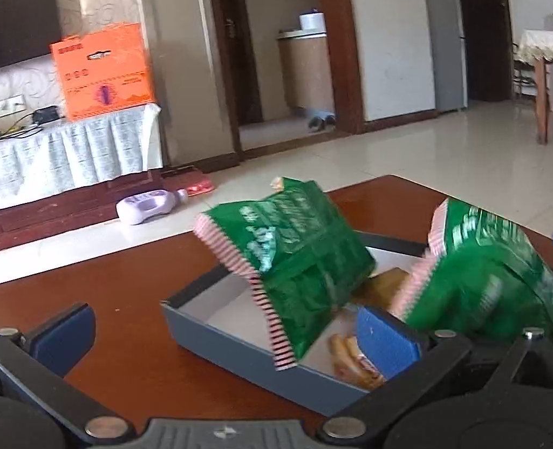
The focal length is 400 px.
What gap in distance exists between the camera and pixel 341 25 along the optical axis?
257.2cm

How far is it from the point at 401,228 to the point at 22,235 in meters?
1.774

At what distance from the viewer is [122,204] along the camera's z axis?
1726mm

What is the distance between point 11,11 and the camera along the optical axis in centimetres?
151.7

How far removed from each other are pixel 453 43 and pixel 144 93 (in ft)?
9.197

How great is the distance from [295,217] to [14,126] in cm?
214.4

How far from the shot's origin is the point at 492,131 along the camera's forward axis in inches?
102.83

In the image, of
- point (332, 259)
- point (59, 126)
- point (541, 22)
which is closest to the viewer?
point (332, 259)

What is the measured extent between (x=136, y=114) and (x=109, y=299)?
1490 millimetres

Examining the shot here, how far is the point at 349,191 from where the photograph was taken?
1.906 ft

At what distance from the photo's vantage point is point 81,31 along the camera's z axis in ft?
5.918

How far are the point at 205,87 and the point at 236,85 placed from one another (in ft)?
4.777

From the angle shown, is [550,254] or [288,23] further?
[288,23]

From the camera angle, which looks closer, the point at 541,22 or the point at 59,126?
the point at 59,126

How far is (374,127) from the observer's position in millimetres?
2898

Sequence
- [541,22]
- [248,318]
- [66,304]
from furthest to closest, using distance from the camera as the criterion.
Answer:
[541,22], [66,304], [248,318]

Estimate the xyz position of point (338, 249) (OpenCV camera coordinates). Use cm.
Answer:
(4.1, 1.6, 26.4)

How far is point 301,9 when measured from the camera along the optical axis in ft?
11.742

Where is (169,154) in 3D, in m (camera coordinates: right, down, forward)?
(-0.604, -0.402, 2.230)

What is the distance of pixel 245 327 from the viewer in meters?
0.322

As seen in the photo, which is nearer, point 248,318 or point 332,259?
point 332,259

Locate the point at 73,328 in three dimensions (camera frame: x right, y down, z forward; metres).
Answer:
(-0.065, 0.035, 0.117)

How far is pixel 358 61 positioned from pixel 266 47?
1231 millimetres
